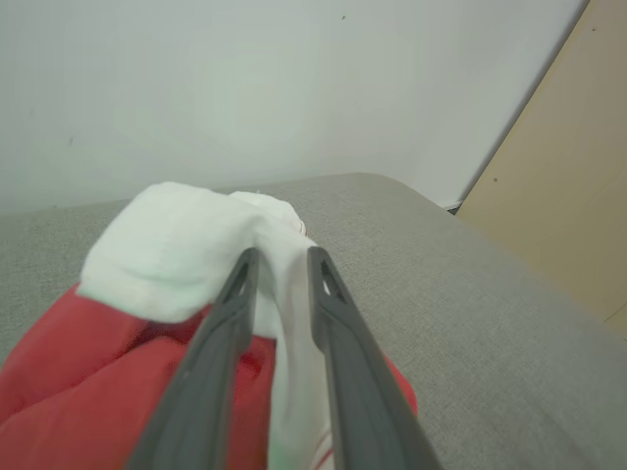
> How much distance separates the camera from the surface at (x=567, y=425), in centimeters? Digits only.
25.7
> What distance separates the surface at (x=77, y=220) from the camera, in centimeters? Digits only.
23.3
> When you look at this picture and think about how far things are from the camera, which would you say is nearer, the surface at (x=448, y=147) or the surface at (x=237, y=53)?
surface at (x=237, y=53)
> How much distance separates the camera from the surface at (x=264, y=113), in centimeters? Digits only.
51.5
> Could you estimate how far the surface at (x=119, y=163) is from the camera, in centimeters? Digits only.
40.4
> Please report the distance between the lens and the surface at (x=566, y=444). Use centimeters. Digits only.
24.1
> If you stretched a string from the surface at (x=119, y=163) straight to the surface at (x=264, y=113), how long would it be, in centimeters? Digits only.
23.6
